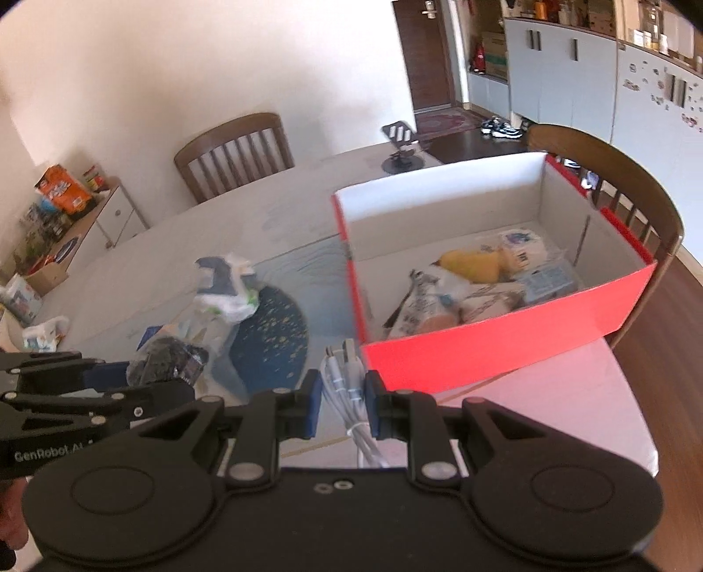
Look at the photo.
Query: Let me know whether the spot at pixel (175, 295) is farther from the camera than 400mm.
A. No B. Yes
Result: B
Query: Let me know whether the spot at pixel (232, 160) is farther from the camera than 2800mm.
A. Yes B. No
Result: B
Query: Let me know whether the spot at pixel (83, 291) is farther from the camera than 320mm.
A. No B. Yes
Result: B
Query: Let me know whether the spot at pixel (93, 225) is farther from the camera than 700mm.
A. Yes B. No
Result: A
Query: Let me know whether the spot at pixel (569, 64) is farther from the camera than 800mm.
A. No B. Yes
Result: B
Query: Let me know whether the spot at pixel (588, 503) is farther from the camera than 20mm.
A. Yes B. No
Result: A
